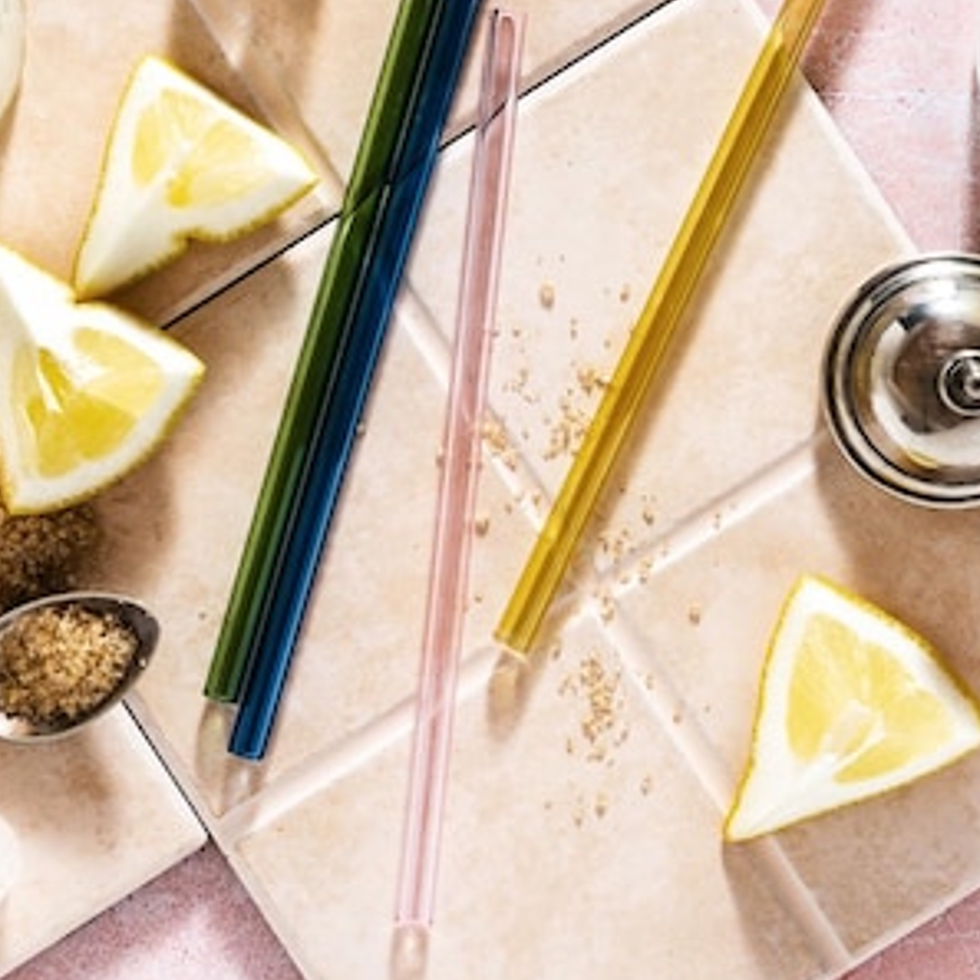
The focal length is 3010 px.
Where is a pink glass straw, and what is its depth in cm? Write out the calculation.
Location: (457, 466)
Endpoints: (417, 928), (503, 11)
Size in the image = √((503 - 417)² + (928 - 11)²) = 921 px
Physical size ≈ 19.9 cm
Depth = focal length × physical size / size in the image = 3010 × 19.9 / 921 = 65.0 cm
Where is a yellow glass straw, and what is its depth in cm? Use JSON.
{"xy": [704, 229], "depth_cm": 64.4}
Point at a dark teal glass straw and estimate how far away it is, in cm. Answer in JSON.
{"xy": [371, 318], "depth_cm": 64.5}
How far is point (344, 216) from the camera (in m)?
0.647
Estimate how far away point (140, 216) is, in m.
0.635
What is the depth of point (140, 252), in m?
0.639
